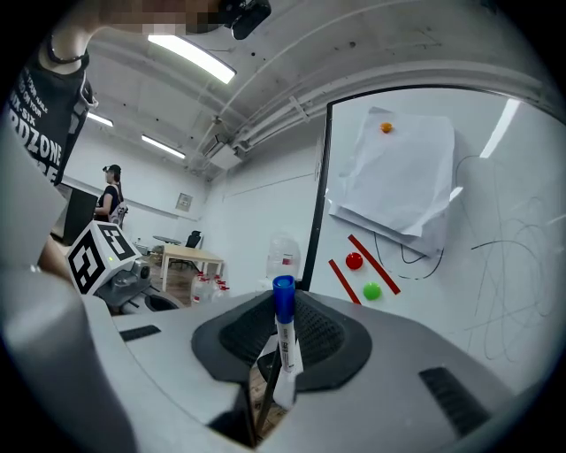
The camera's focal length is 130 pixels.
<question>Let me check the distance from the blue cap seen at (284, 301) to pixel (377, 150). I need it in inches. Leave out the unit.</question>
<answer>12.8</answer>
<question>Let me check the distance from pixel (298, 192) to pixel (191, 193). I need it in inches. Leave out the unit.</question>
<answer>159.8</answer>
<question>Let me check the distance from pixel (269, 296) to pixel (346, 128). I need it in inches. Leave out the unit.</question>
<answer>16.4</answer>
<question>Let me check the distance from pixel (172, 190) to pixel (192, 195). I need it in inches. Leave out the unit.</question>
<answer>27.1</answer>
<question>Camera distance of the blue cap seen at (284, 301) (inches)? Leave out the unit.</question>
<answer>4.1</answer>
